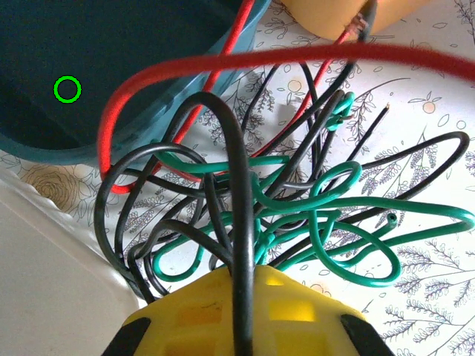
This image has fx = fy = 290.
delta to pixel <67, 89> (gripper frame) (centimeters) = left 11.8 / up 4.2 / forward 12.9
